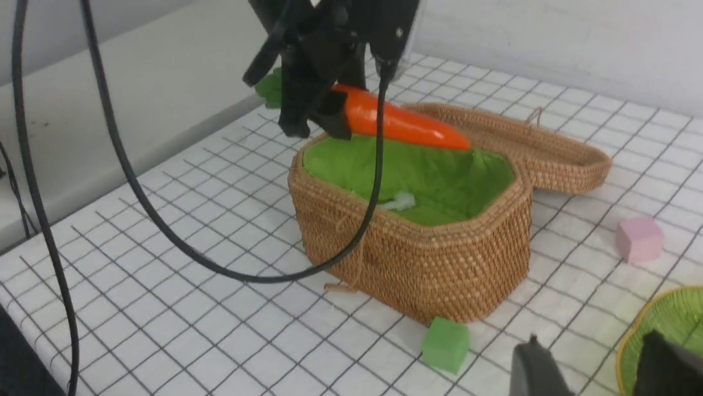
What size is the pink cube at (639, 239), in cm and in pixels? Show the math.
True span ≈ 5.0 cm
Endpoints: (636, 217), (643, 261)
Span in pixels = sqrt((643 - 636)^2 + (261 - 217)^2) = 45 px
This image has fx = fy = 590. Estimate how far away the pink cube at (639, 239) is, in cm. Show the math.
Distance = focal length * true span / span in pixels = 590 * 5.0 / 45 = 65.6 cm
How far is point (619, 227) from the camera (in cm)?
66.5
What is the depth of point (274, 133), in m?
1.002
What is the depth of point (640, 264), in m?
0.654
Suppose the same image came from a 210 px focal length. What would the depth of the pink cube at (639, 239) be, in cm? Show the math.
Distance = focal length * true span / span in pixels = 210 * 5.0 / 45 = 23.3 cm
